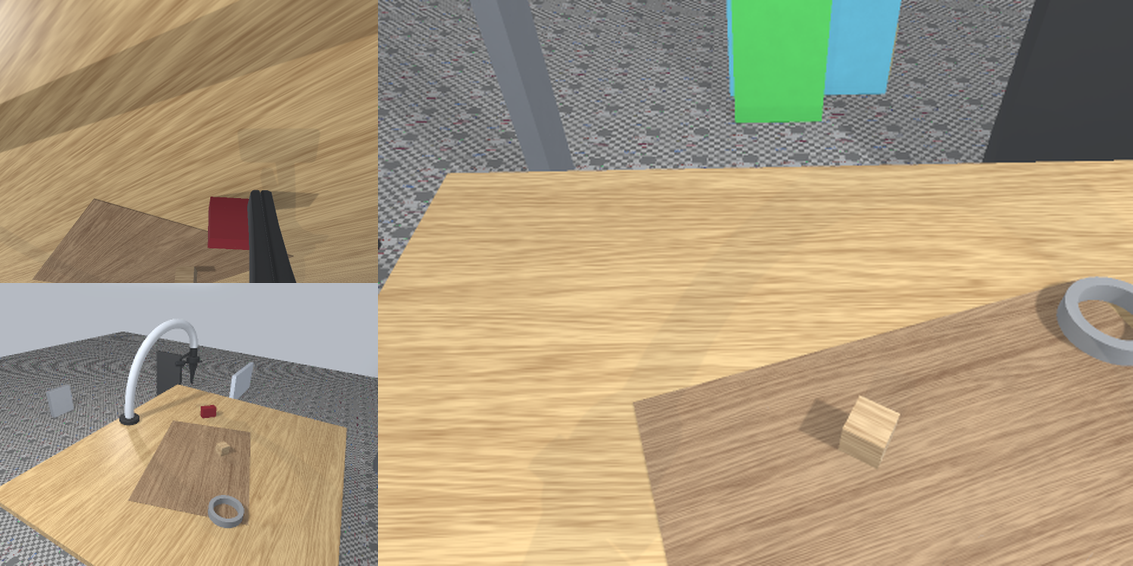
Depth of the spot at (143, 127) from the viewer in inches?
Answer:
~9.3 in.
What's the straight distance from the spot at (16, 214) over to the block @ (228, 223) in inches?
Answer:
~11.8 in.
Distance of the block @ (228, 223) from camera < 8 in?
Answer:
No.
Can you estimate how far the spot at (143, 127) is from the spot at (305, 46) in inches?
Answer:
~5.6 in.
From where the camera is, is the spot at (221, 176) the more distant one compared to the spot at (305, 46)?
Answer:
Yes.
